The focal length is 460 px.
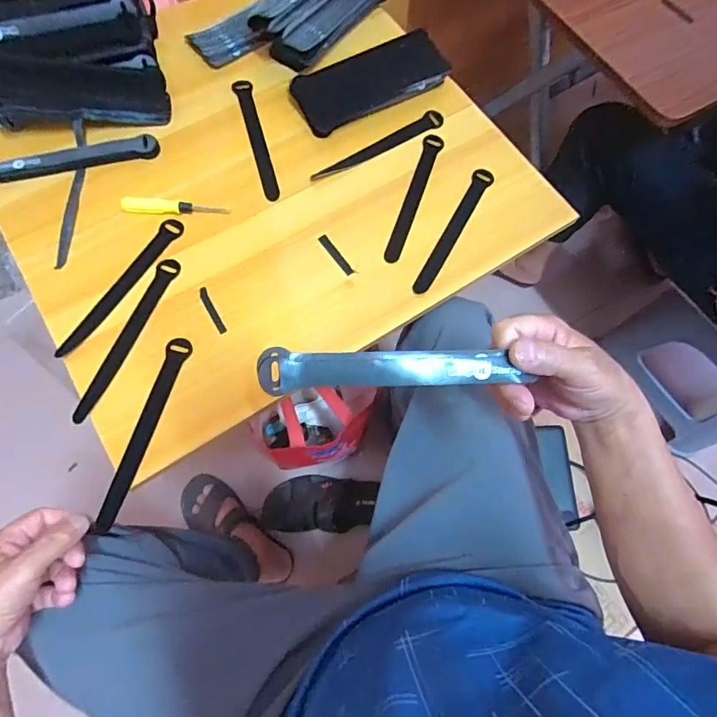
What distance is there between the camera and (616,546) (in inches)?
15.25

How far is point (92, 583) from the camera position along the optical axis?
1.496ft

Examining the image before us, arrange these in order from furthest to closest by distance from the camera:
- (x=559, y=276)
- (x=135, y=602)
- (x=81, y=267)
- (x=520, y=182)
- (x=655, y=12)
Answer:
(x=559, y=276) → (x=655, y=12) → (x=520, y=182) → (x=81, y=267) → (x=135, y=602)

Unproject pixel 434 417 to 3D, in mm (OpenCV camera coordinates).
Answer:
(87, 67, 529)

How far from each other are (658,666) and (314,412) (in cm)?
73.6

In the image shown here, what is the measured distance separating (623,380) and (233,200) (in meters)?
0.462

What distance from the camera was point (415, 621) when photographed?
1.195 ft

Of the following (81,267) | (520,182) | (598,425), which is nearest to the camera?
(598,425)

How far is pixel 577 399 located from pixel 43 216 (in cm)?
59.9

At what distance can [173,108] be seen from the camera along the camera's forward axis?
0.595 metres

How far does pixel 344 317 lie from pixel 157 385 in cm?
21.0

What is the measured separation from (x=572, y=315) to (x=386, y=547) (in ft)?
2.759

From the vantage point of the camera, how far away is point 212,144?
586 mm

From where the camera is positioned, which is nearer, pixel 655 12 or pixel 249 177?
pixel 249 177

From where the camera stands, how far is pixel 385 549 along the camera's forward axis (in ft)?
1.760

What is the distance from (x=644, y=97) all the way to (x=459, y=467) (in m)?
0.539

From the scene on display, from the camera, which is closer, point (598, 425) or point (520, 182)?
point (598, 425)

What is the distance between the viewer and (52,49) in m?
0.541

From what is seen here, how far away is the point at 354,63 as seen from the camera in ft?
1.986

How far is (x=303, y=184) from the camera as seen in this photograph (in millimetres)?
573

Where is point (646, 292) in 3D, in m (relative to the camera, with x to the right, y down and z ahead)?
(0.606, -0.140, 0.971)

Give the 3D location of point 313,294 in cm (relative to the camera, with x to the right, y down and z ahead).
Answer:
(-5.2, -7.3, 52.9)

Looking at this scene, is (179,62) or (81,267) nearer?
(81,267)
